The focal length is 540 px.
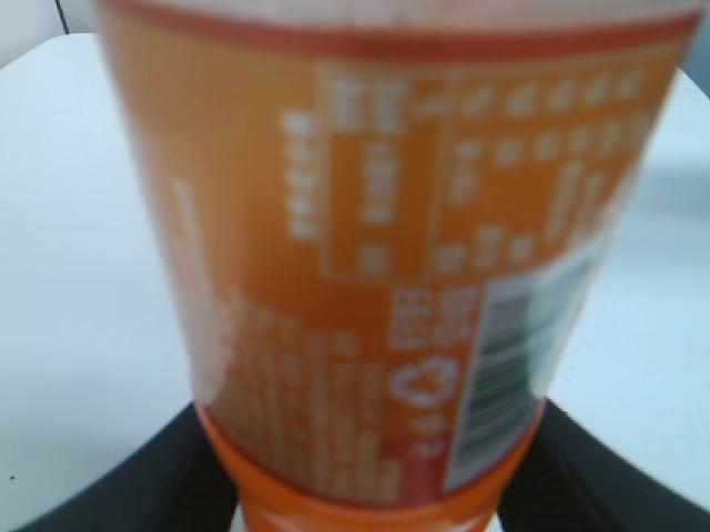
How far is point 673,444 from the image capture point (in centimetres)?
19.5

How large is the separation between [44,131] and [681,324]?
0.38 m

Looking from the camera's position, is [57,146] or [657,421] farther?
[57,146]

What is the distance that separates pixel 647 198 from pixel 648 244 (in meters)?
0.04

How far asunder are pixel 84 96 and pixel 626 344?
385mm

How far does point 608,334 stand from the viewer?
0.23m

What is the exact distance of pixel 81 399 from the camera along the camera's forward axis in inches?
8.07

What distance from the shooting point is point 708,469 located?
0.619 ft

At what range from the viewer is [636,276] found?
10.38 inches

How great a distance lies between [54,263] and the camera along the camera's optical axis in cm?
26.2

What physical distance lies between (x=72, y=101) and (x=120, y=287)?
211 millimetres

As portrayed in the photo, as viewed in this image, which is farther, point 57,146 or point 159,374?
point 57,146

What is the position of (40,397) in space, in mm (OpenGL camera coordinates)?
(-117, -56, -205)

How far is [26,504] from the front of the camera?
6.85 inches

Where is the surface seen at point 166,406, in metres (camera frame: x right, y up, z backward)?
(-0.070, -0.059, -0.204)

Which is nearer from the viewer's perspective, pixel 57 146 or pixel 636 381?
pixel 636 381

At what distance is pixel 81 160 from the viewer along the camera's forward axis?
1.098ft

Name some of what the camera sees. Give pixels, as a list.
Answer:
- orange printed plastic label [377,278]
